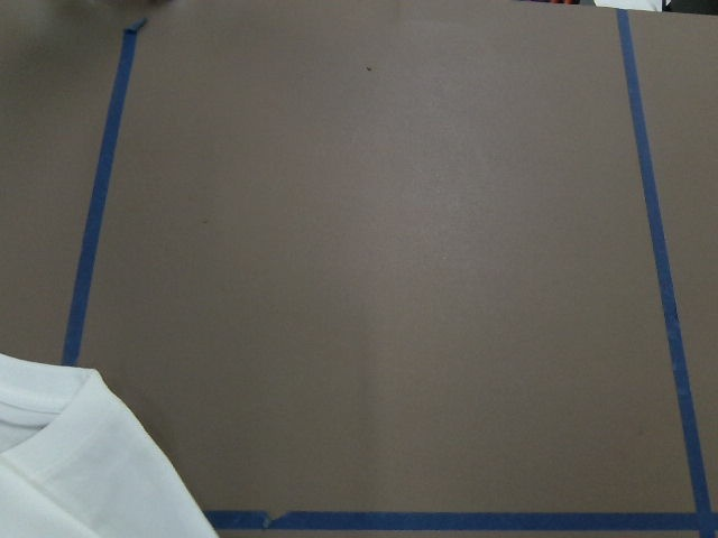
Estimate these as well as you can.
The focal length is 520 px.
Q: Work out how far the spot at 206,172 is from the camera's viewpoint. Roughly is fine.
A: Approximately 14 inches.
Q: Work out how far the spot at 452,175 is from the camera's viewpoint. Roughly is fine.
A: Approximately 15 inches.
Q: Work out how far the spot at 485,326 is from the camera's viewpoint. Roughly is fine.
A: Approximately 14 inches.
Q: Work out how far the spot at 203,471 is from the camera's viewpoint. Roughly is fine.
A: Approximately 12 inches.
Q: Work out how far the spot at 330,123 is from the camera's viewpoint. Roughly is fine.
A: Approximately 15 inches.
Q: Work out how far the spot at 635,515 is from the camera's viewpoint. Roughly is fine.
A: Approximately 12 inches.
